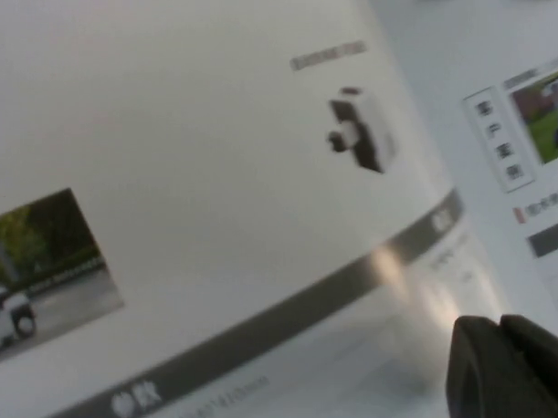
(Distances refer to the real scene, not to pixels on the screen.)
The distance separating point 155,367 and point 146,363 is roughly 0.2 cm.
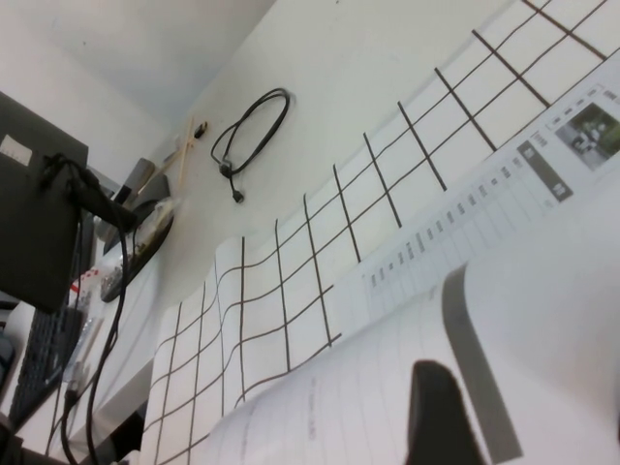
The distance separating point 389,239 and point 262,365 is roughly 12.3 cm.
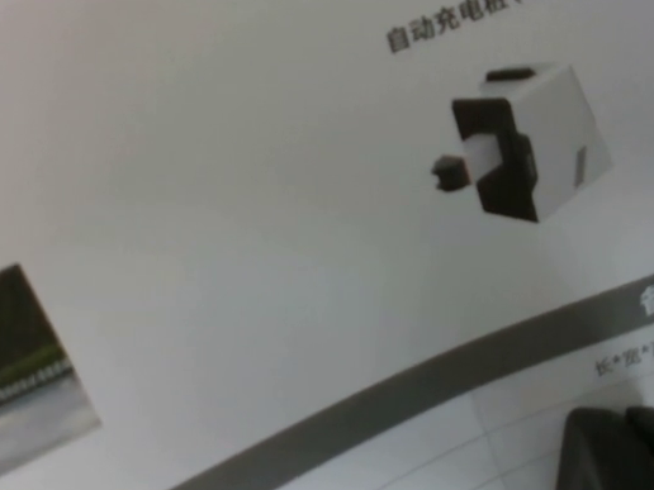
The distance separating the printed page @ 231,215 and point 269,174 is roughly 0.7 cm.
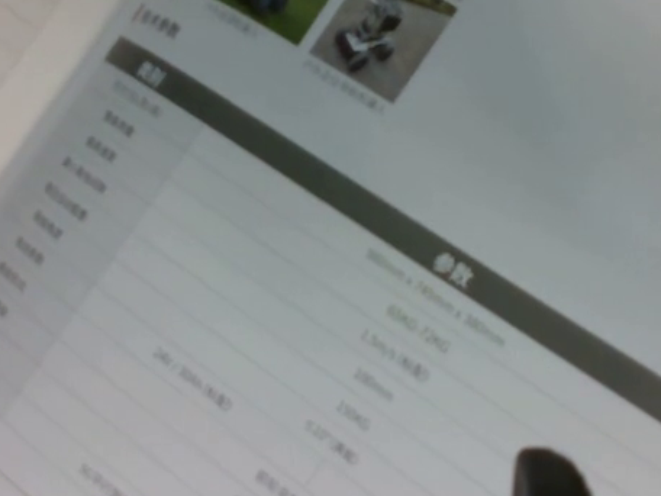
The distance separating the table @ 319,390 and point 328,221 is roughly 3.9 cm.
